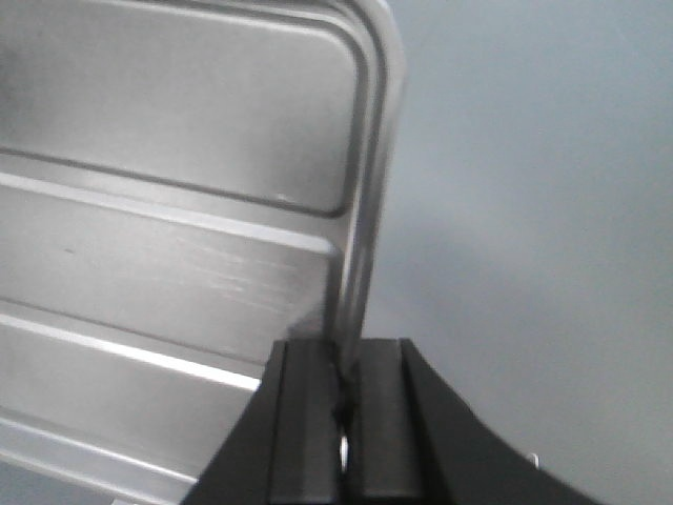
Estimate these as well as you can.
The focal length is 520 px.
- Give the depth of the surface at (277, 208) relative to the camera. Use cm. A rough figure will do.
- The depth is 11 cm.
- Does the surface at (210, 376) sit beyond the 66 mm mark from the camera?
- Yep.
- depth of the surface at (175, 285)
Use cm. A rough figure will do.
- Roughly 12 cm from the viewpoint.
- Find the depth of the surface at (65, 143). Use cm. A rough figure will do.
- Roughly 11 cm.
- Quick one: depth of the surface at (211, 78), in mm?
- Its depth is about 97 mm.
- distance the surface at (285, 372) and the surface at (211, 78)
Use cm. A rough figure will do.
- Somewhere around 6 cm.
